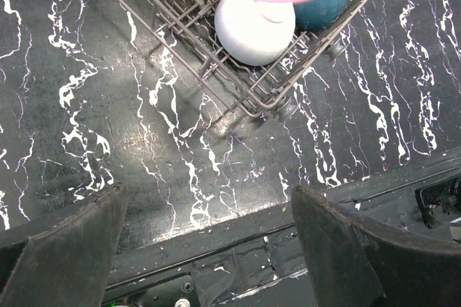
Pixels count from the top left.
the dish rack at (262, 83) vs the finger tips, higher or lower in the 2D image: Higher
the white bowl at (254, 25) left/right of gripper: Right
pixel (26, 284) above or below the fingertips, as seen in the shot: Below
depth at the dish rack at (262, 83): 42.0 cm
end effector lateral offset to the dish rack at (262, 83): 7.7 cm to the right
